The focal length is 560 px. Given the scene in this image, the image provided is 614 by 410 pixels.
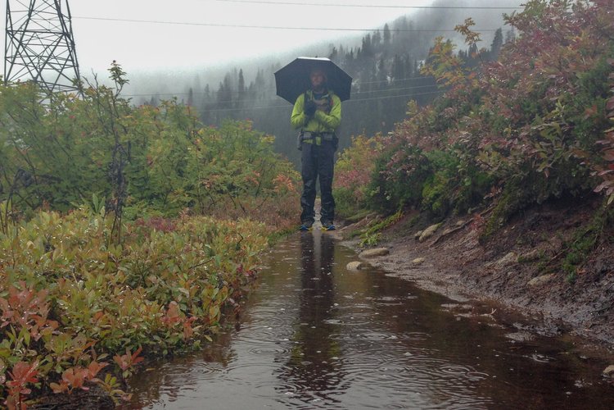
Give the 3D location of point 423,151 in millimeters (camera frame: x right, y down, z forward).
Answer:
(2030, -933, 9812)

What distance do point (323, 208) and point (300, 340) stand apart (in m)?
7.10

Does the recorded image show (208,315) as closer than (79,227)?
Yes

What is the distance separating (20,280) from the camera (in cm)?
338

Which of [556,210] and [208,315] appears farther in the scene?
[556,210]

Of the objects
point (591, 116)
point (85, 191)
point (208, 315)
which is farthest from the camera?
point (85, 191)

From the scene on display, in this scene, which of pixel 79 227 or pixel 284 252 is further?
pixel 284 252

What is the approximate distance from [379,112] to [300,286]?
190 feet

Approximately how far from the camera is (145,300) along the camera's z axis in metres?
3.66

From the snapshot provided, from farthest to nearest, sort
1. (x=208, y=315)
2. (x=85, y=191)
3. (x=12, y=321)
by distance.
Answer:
(x=85, y=191) > (x=208, y=315) > (x=12, y=321)

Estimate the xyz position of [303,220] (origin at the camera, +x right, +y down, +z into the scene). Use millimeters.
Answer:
(-71, 291, 10852)

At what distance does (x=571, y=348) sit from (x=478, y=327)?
0.68 m

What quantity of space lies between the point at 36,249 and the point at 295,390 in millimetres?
2148

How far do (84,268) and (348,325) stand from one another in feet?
6.34

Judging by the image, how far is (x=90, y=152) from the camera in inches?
361

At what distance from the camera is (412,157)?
10.5 metres

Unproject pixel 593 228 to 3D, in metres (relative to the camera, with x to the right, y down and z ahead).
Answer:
(2.50, 0.20, 4.93)

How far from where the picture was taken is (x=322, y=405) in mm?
2660

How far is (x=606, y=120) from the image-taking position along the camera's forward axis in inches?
197

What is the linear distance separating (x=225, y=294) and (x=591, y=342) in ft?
8.45

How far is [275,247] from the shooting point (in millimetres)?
10320

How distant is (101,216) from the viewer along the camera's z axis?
546 centimetres

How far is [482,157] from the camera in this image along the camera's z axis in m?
6.60
